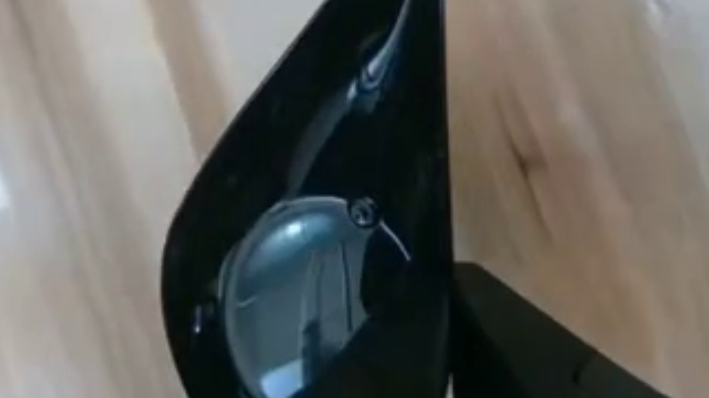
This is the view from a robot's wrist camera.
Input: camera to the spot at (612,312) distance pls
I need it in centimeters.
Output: About 12.5 cm.
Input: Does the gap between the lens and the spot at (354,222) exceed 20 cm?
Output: No.
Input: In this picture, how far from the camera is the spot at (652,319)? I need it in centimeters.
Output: About 12.3 cm.
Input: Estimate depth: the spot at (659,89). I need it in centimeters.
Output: About 11.6 cm.
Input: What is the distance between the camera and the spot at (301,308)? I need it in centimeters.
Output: About 11.2 cm.
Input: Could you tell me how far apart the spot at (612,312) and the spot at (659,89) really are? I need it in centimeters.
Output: About 4.0 cm.
